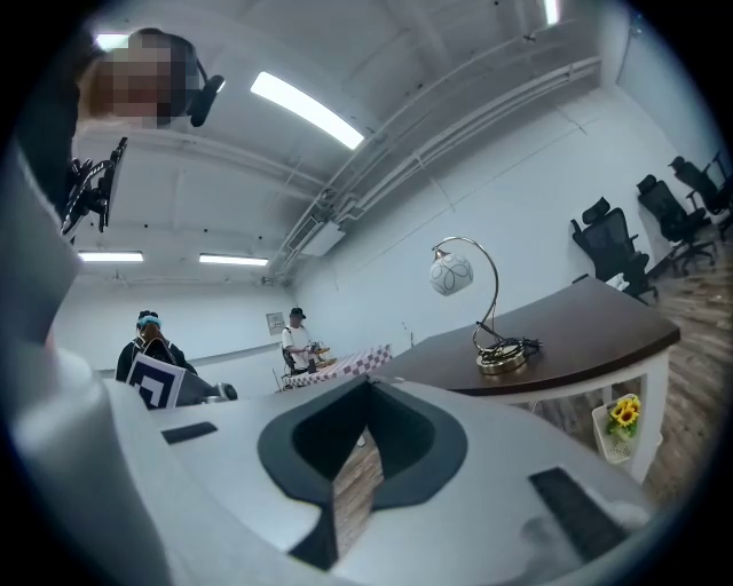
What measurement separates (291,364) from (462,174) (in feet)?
10.937

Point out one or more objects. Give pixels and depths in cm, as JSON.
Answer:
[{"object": "lamp", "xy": [452, 272], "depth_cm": 41.4}]

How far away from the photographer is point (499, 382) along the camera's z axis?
0.968ft

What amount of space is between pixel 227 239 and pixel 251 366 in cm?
246.1

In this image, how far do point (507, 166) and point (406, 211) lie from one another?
59.80 inches

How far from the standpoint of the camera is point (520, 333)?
1.579ft

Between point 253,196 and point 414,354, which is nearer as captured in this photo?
point 414,354

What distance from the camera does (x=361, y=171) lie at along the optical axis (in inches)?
84.85

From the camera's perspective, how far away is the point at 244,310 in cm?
318.9

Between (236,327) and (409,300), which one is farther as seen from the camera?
(236,327)

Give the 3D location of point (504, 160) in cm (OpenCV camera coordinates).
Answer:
(170.3, -163.4, 151.1)

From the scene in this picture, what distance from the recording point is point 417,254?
2.342 metres

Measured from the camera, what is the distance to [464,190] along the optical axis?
74.05 inches

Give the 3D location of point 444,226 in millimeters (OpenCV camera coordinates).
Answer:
(1000, -851, 2079)

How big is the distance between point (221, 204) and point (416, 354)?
9.987 ft

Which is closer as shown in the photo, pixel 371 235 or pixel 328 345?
pixel 371 235

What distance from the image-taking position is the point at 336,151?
6.751 ft

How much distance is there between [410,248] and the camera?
2403mm
